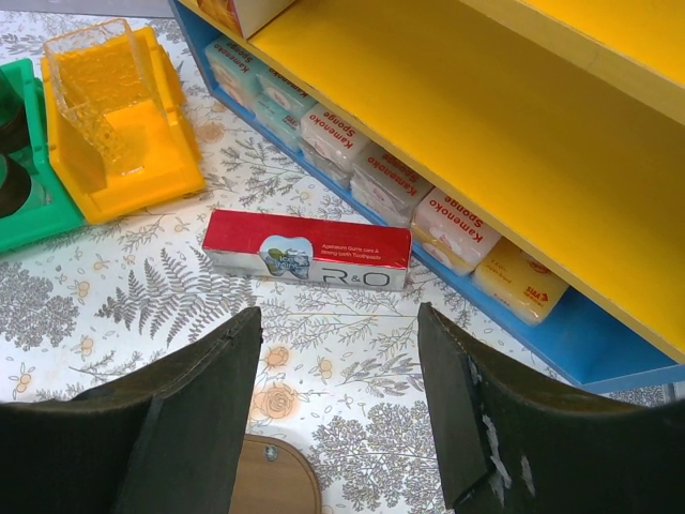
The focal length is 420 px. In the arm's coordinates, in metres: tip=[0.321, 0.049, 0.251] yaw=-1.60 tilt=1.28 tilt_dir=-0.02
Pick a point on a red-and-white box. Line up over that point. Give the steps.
Red-and-white box: pixel (291, 248)
Spot straight below the gripper: (354, 392)
Offset right in the picture ≈ -0.053 m
Offset up in the picture ≈ 0.116 m
Picture right, in the arm's axes = (cos(yaw), sin(yaw)) = (cos(-1.60), sin(-1.60)) = (-0.029, -1.000)
Picture up, in the arm's axes = (-sin(yaw), cos(yaw)) = (1.000, -0.029)
Move = offset right × picture right + offset up × picture up = -0.053 × (-0.029, -1.000) + 0.116 × (1.000, -0.029) = (0.118, 0.050) m
Target = tip + move = (0.321, 0.049) + (0.118, 0.050) = (0.439, 0.099) m
Length of the move = √(0.118² + 0.050²) = 0.128 m
Already lined up (within 0.02 m)? 0.128 ≥ 0.02, so no
